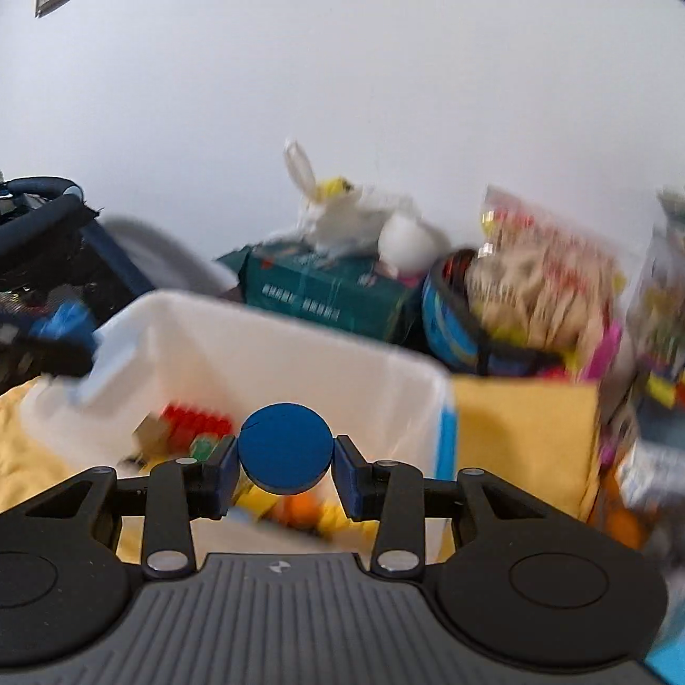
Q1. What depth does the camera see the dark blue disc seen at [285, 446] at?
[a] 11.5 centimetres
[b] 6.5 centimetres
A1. [a] 11.5 centimetres

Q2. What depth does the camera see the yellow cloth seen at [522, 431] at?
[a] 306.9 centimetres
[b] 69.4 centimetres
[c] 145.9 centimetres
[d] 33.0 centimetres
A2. [d] 33.0 centimetres

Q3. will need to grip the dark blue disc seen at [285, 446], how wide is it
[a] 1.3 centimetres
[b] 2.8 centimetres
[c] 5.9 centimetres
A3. [b] 2.8 centimetres

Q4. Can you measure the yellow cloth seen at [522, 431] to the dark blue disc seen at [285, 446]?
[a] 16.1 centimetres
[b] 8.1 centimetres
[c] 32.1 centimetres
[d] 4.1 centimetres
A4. [c] 32.1 centimetres

